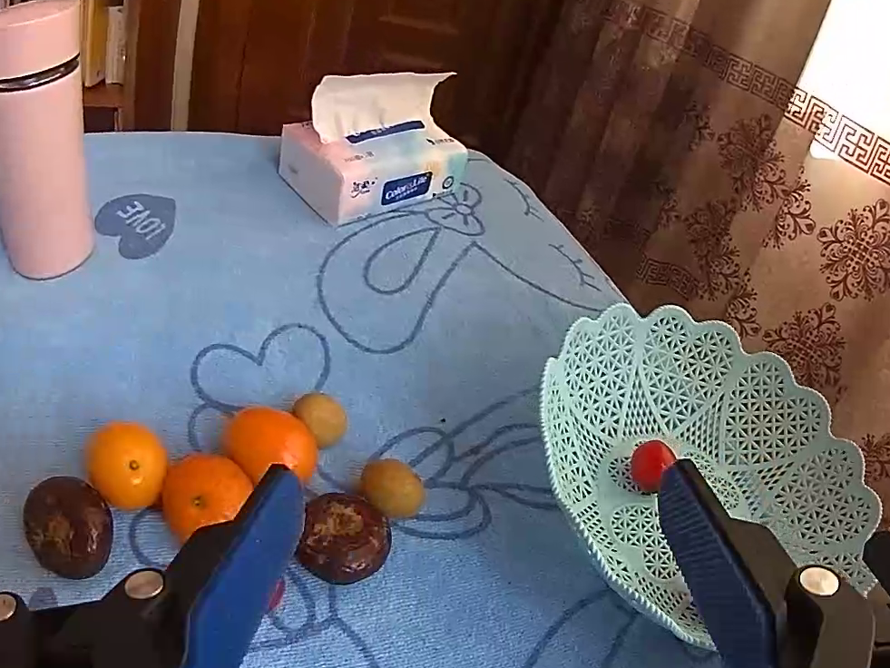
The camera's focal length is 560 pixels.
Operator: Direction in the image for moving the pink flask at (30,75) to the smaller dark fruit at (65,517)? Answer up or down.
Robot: Down.
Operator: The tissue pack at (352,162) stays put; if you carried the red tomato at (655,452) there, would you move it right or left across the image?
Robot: Left.
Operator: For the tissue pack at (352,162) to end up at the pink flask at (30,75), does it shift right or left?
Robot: Left.
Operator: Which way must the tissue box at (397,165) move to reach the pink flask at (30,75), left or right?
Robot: Left.
